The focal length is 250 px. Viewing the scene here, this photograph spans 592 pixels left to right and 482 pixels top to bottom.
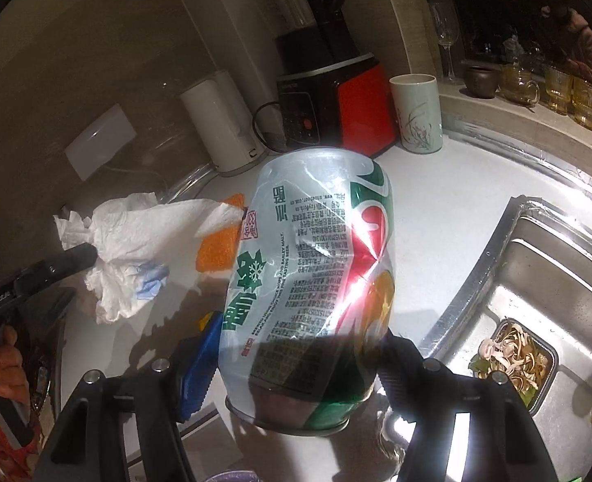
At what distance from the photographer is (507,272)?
0.331 metres

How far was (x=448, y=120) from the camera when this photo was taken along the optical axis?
39.2 centimetres

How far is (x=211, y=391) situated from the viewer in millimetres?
236

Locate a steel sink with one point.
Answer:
[561,268]

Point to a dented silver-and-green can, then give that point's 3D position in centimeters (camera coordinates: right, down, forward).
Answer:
[307,277], at (0.4, 1.1, 7.9)

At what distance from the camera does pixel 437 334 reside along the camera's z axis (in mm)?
200

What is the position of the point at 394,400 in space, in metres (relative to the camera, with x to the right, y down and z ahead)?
(0.032, 0.051, 0.065)

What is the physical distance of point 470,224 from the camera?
265 mm

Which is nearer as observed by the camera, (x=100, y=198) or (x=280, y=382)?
(x=280, y=382)

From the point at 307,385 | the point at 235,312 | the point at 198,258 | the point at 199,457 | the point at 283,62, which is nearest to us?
the point at 307,385

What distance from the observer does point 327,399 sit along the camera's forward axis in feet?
0.208

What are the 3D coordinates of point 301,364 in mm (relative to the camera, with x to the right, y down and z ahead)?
(2, 37, 69)

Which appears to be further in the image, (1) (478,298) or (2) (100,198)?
(2) (100,198)

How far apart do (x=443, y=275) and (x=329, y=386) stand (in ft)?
0.751

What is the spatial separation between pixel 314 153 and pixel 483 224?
0.936 feet

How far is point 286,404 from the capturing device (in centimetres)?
6.5

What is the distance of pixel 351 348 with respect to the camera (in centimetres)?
6.9

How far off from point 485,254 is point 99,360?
628mm

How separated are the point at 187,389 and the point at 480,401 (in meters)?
0.092
